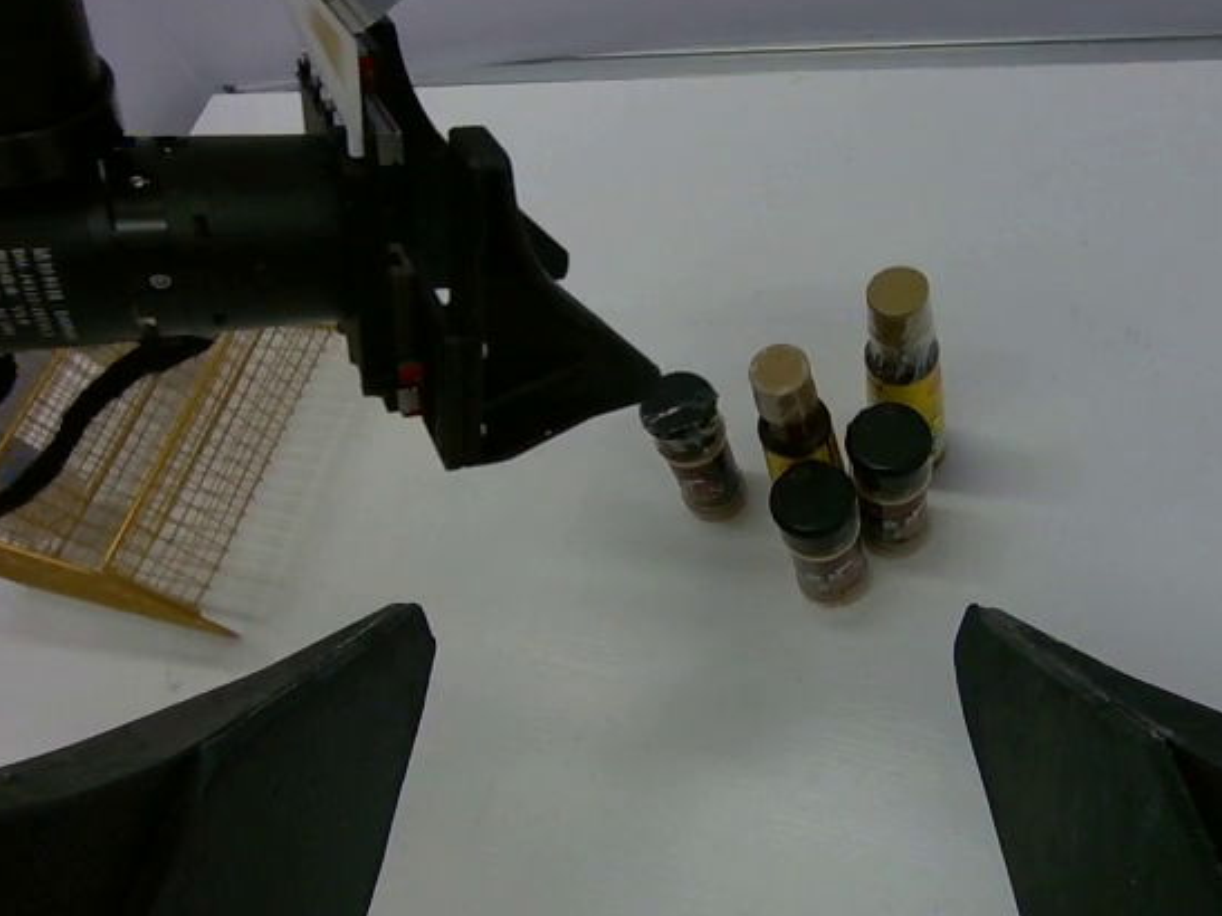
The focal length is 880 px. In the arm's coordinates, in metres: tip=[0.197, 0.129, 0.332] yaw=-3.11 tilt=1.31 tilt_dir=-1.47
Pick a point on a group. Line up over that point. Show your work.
Group: pixel (816, 528)
Spot straight below the gripper: (852, 826)
Gap right in the picture: about 0.001 m
Gap up in the picture: about 0.121 m
Picture right, in the arm's axes = (cos(yaw), sin(yaw)) = (cos(-3.11), sin(-3.11)) = (-1.000, -0.032)
Picture up, in the arm's axes = (-sin(yaw), cos(yaw)) = (0.032, -1.000)
Move = gap right * picture right + gap up * picture up = 0.001 * (-1.000, -0.032) + 0.121 * (0.032, -1.000) = (0.003, -0.121) m
Target = tip + move = (0.197, 0.129) + (0.003, -0.121) = (0.200, 0.008) m
Length of the move = sqrt(0.003^2 + (-0.121)^2) = 0.121 m
Already lined up (within 0.02 m)? 0.121 >= 0.02, so no
